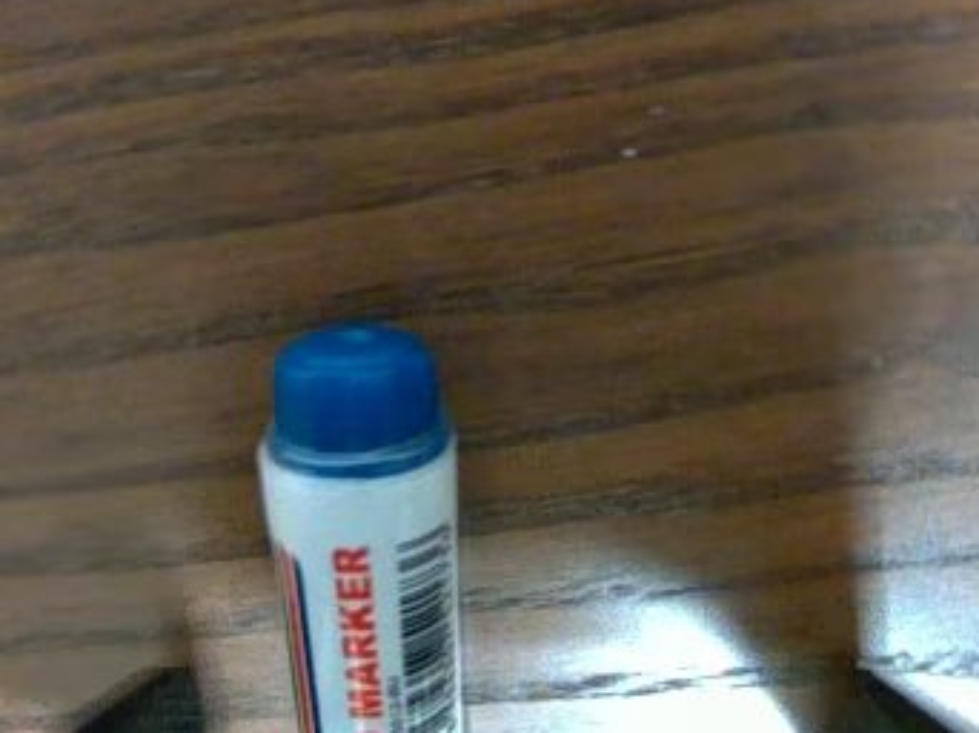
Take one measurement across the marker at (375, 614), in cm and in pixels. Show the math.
Real size ≈ 1.4 cm
Opposite edges: (286, 617), (458, 612)
Apparent size = √((458 − 286)² + (617 − 612)²) = 172 px
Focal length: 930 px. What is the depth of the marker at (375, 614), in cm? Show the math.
Depth = focal length × real size ÷ apparent size = 930 × 1.4 ÷ 172 = 7.6 cm
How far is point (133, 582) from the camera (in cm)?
9.3
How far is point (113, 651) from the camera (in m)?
0.096
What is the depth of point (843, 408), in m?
0.084
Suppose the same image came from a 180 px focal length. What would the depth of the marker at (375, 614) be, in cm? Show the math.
Depth = focal length × real size ÷ apparent size = 180 × 1.4 ÷ 172 = 1.5 cm
